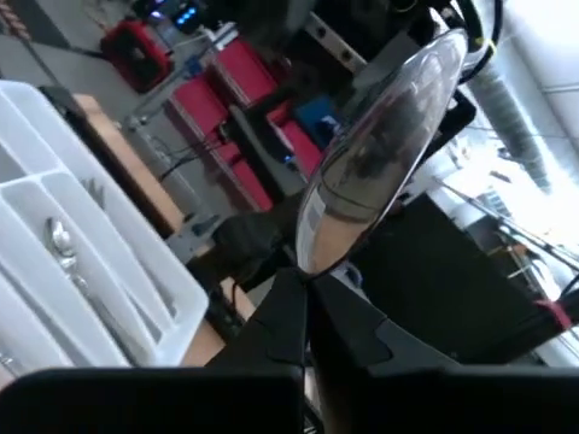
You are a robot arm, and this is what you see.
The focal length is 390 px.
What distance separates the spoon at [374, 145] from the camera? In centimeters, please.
9.0 centimeters
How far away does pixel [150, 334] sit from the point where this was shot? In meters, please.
0.481 meters
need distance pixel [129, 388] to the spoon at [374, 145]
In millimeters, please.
72 millimeters
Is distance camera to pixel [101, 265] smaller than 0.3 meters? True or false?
false
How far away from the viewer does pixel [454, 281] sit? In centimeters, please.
368.9 centimeters
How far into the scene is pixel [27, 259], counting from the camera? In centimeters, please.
37.1 centimeters
